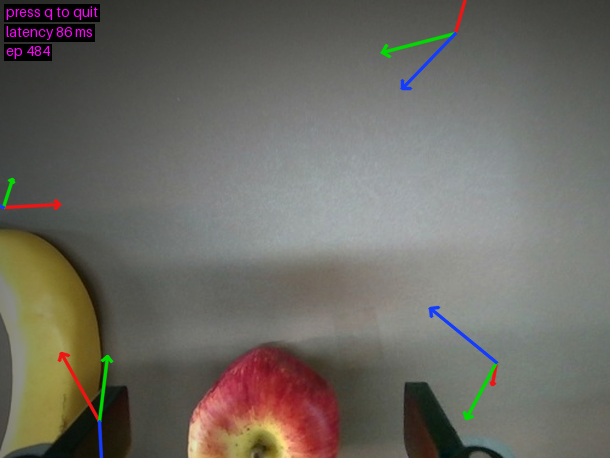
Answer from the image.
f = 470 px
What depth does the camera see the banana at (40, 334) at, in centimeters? 22.6 cm
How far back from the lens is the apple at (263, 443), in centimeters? 20.4 cm
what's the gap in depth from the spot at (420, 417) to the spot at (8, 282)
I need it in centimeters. 10.0 cm
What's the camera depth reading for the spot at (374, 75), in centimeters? 25.3 cm
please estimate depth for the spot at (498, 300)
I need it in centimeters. 25.2 cm
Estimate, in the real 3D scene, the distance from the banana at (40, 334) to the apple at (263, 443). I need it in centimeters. 12.1 cm
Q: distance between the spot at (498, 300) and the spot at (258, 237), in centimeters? 13.3 cm
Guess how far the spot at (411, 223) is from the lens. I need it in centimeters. 25.3 cm
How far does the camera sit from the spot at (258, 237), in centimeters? 25.5 cm
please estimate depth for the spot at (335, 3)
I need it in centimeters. 25.4 cm
